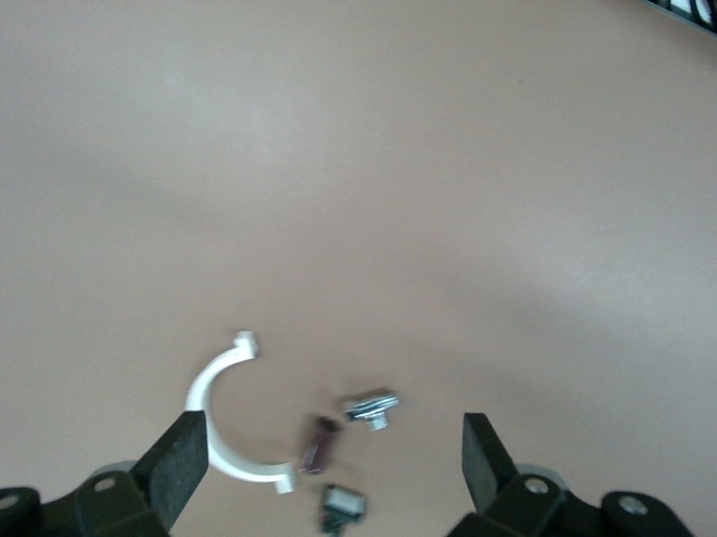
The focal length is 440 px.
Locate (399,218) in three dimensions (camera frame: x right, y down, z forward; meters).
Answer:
(0.041, -0.060, 0.476)

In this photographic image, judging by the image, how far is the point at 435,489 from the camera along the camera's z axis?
0.53 metres

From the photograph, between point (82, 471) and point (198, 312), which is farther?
point (82, 471)

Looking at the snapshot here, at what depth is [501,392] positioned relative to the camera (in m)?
0.51

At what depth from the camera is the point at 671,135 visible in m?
0.45

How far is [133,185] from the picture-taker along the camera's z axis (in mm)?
479

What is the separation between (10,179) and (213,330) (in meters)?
0.28

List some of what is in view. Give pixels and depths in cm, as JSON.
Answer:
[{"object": "clip", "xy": [199, 395], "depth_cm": 50.0}]

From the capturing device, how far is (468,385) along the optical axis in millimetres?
506

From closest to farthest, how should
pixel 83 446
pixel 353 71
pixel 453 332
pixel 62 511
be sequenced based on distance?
1. pixel 62 511
2. pixel 353 71
3. pixel 453 332
4. pixel 83 446

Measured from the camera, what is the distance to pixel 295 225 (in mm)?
481

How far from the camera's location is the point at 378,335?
499 mm

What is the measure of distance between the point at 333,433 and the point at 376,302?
159 mm

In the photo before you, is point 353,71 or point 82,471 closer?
point 353,71

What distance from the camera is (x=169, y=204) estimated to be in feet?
1.58

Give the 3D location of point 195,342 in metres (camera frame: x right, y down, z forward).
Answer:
(-0.196, 0.082, 0.508)

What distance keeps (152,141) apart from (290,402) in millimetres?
334

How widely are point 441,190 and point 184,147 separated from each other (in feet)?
0.93
